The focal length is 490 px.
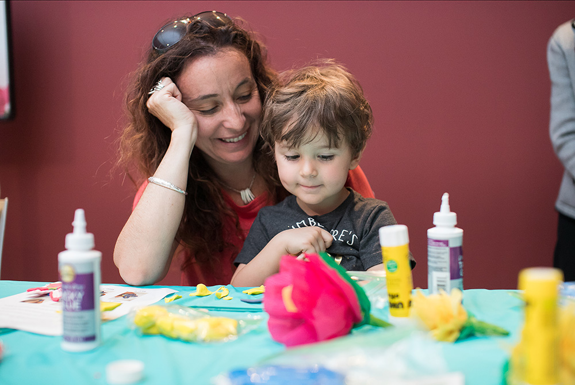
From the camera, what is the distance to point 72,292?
2.15 feet

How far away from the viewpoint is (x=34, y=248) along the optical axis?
242 cm

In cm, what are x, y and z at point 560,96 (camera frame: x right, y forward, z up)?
(90, 163, 32)

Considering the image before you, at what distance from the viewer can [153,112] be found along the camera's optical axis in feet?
4.46

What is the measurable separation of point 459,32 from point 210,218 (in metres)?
1.36

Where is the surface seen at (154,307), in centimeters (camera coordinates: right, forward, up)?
(-21, 78, -18)

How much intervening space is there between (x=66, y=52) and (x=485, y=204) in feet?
6.69

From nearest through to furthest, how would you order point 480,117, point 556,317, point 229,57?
point 556,317 < point 229,57 < point 480,117

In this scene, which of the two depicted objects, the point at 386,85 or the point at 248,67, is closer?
the point at 248,67

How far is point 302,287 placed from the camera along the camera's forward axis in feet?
2.10

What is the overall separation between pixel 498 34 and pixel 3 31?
2124mm

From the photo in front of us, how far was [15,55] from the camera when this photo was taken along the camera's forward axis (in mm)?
2332

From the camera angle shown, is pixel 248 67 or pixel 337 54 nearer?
pixel 248 67

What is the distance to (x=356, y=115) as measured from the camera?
115 cm

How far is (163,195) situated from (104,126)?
1.30 meters

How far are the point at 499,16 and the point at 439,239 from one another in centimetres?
166

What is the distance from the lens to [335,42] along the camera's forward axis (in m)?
2.17

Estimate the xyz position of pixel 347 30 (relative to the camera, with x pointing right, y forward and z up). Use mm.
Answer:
(262, 2164, 711)

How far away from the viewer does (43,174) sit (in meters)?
2.39

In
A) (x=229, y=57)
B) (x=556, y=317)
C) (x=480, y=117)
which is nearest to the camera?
(x=556, y=317)

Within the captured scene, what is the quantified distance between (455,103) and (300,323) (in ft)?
5.61

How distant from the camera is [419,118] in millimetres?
2143
